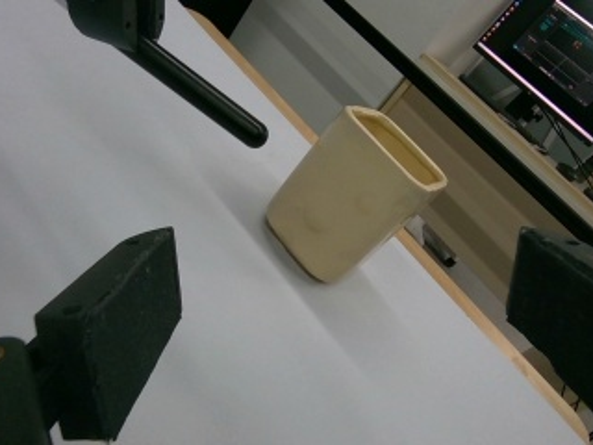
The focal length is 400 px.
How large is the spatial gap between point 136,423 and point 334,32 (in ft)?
5.117

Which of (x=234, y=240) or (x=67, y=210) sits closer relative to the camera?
(x=67, y=210)

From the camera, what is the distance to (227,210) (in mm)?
303

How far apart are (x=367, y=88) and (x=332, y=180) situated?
1.302m

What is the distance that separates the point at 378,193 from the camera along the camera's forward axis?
0.256 m

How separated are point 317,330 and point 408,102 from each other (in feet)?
4.317

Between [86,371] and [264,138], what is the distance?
127 millimetres

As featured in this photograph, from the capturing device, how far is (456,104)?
105.8cm

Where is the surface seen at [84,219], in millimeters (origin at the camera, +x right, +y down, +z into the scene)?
(-115, -2, 221)

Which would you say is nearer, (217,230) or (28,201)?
(28,201)

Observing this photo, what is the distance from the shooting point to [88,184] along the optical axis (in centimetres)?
23.9

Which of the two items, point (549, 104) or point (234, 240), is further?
point (549, 104)

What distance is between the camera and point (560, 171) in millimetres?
1311

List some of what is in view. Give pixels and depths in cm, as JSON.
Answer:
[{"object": "cup", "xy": [353, 190], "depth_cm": 26.4}]

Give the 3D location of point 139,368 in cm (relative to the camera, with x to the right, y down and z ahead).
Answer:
(-3.0, 2.8, 7.8)

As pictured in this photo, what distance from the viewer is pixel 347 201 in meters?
0.267

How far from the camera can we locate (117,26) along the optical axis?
0.493 feet

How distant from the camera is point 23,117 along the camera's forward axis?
24.6 centimetres
